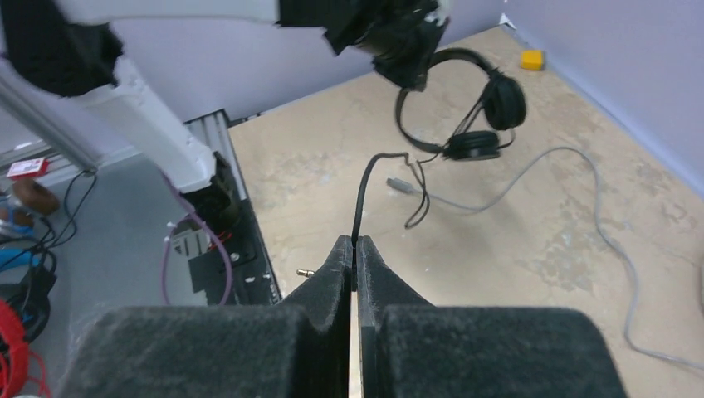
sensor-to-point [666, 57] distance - 588 millimetres.
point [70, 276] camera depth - 637 millimetres.
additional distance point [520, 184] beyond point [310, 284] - 555 millimetres.
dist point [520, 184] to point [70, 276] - 825 millimetres.
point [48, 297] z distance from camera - 617 millimetres.
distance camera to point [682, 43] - 560 millimetres.
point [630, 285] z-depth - 537 millimetres.
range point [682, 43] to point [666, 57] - 30 millimetres.
